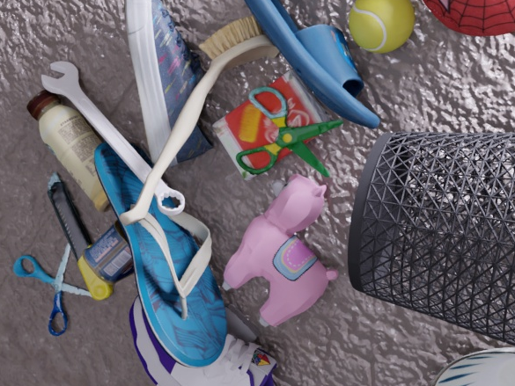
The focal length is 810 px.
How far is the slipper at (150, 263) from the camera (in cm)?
90.5
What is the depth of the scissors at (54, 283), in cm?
106.1
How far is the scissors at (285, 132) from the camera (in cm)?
86.9
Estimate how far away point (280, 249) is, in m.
0.870
